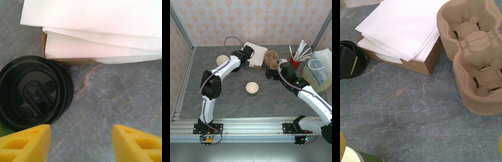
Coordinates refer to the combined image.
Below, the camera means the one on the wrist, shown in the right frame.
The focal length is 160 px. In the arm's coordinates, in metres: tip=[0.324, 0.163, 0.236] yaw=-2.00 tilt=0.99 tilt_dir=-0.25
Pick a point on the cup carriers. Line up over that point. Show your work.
Cup carriers: at (491, 73)
Spot straight below the gripper: (454, 156)
Gap right in the image ≈ 0.080 m
Gap up in the image ≈ 0.123 m
Image right, in the arm's axes = (cos(yaw), sin(yaw)) = (cos(-2.00), sin(-2.00)) = (-0.416, -0.909)
Image up, in the arm's axes = (-sin(yaw), cos(yaw)) = (0.909, -0.416)
Move = gap right × image right + gap up × image up = 0.080 × (-0.416, -0.909) + 0.123 × (0.909, -0.416) = (0.079, -0.124) m
New position = tip + move = (0.324, 0.163) + (0.079, -0.124) = (0.403, 0.039) m
Length of the move = √(0.079² + (-0.124)²) = 0.147 m
Lined up before moving (within 0.02 m)? 0.147 ≥ 0.02, so no
